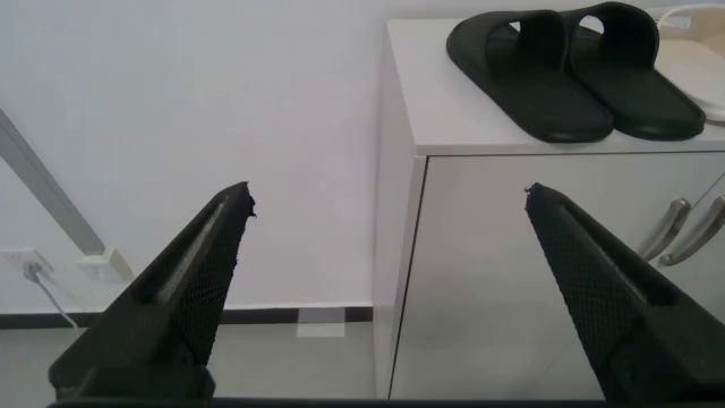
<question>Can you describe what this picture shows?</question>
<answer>A pair of black slippers and some light-colored footwear sit on top of a white cabinet beside a plain white wall, with two dark gripper fingers in the foreground.</answer>
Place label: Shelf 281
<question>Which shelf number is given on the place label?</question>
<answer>281</answer>
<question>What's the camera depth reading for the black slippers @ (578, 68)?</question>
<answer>I'd estimate 26.5 cm.</answer>
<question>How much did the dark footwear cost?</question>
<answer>Can't tell from the photo</answer>
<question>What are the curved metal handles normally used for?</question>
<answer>Pulling the doors open</answer>
